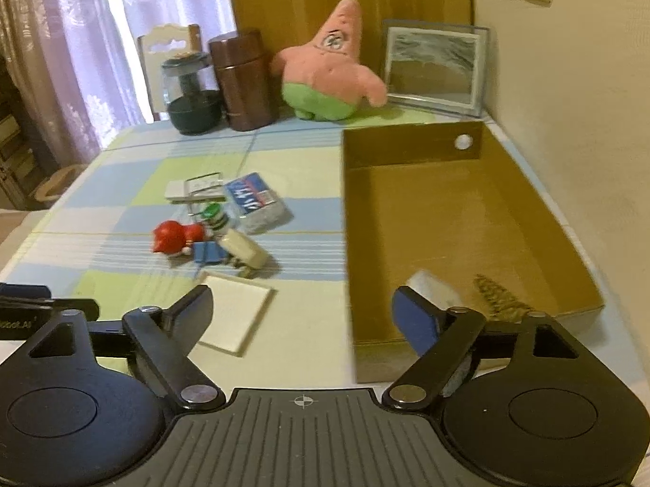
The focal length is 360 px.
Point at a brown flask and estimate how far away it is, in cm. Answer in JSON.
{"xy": [238, 56], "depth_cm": 61.9}
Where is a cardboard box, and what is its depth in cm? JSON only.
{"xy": [440, 208], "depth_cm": 42.1}
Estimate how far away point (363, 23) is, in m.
0.65
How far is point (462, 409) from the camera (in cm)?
5.0
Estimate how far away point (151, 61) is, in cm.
135.2
